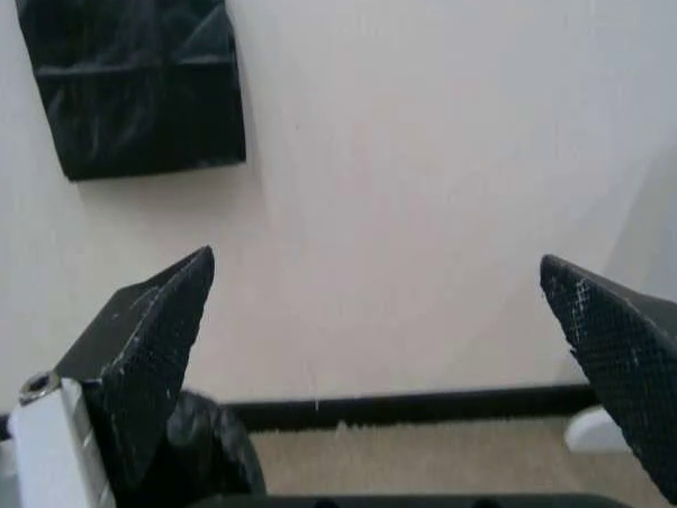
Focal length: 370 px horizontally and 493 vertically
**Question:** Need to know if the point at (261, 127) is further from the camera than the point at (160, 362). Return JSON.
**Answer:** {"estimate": true}

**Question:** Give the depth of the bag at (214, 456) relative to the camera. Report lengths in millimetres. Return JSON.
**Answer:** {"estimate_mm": 340}

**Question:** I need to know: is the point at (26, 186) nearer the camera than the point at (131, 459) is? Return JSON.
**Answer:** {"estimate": false}

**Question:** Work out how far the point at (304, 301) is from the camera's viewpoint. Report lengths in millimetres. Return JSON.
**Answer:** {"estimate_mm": 655}

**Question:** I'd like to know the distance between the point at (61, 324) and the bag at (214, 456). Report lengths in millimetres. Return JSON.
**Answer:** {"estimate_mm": 525}

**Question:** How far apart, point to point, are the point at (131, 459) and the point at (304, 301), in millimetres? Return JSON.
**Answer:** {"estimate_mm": 586}

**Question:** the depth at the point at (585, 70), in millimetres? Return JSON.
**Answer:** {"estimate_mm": 543}

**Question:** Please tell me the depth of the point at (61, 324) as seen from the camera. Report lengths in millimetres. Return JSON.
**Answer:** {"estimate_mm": 672}

